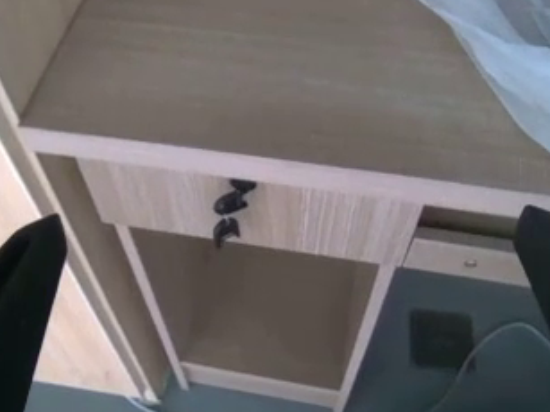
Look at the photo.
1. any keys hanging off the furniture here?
Yes, there are black-headed keys hanging from the front of the drawer.
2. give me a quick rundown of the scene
We're looking down at a light wood-grain desk with a drawer and open shelf space below it. Some sheer whitish material lies over the top right corner, and a dark square and a pale cable are visible at the lower right. Black gripper fingers show at the left and right edges.
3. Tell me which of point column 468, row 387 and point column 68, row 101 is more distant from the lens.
Point column 468, row 387
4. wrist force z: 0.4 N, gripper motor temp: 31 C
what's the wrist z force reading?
Wrist z force reads 0.4 N.
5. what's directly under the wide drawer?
An open, empty cubby in the same wood finish sits under it.
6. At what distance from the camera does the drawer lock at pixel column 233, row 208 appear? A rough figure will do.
18 inches
